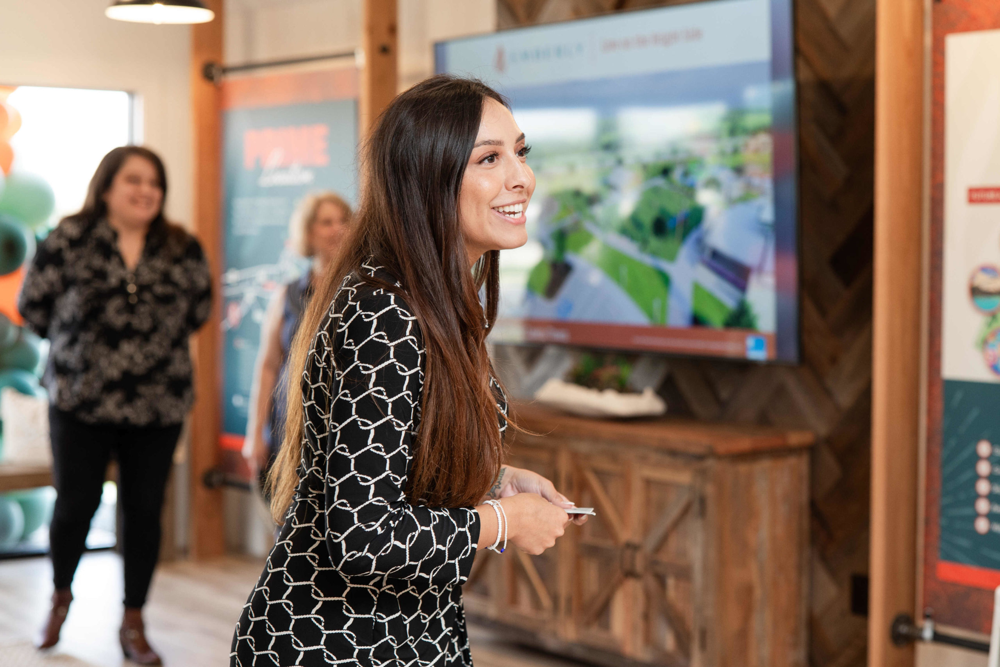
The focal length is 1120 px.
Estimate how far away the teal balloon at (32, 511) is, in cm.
545.3
